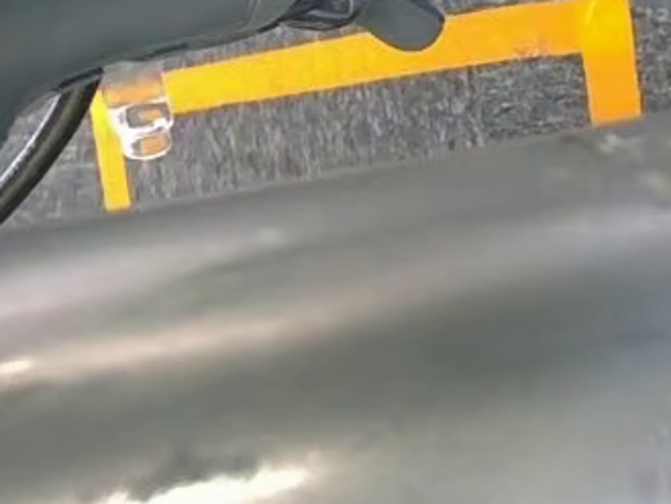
Question: How much more distant than the surface at (484,37) is the surface at (196,133) in cm? Reply in plain English.
Answer: It's 19.5 centimetres farther away.

Question: Given 40 centimetres, is the surface at (378,101) nearer the camera than that? Reply YES or NO.
Answer: NO

Question: How far from the camera would you say the surface at (486,111) is in cm? Reply in plain English.
Answer: I'd say 61.5 centimetres.

Question: Quick check: how far is the surface at (486,111) from the surface at (484,37) in cm? Reply in plain English.
Answer: The distance is about 5.1 centimetres.

